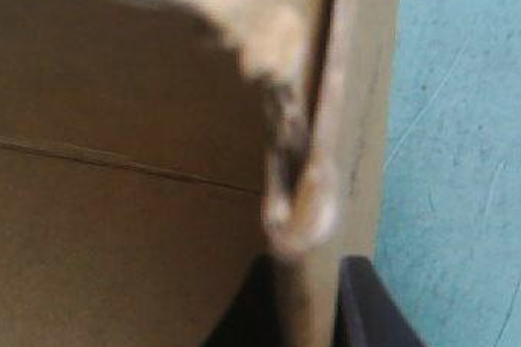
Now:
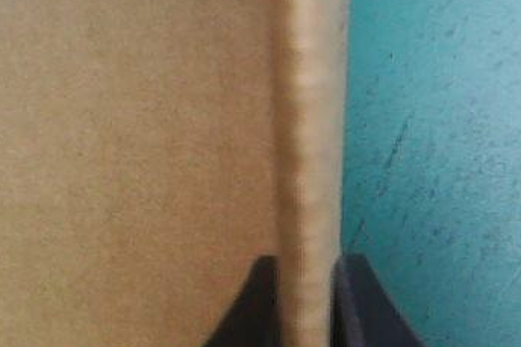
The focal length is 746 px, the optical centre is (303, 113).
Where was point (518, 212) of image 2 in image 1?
[397, 88]
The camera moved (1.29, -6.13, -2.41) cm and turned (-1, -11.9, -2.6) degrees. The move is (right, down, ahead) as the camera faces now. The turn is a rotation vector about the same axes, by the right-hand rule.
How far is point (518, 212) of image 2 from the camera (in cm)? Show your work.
In image 1: (397, 88)
Lens distortion: small
Without the rotation = (397, 88) rotated by (1, 11.9, 2.6) degrees = (563, 81)
Parallax in y = 81 - 212 = -131 px
Pixels from centre = 81 - 113 = -32 px
Depth = (focal length · move down - pixels from centre · move ahead) / parallax = (746 · (-6.13) - (-32) · (-2.41)) / (-131) = (-4572.98 - 77.12) / (-131) = -4650.1 / (-131) = 35.5 cm
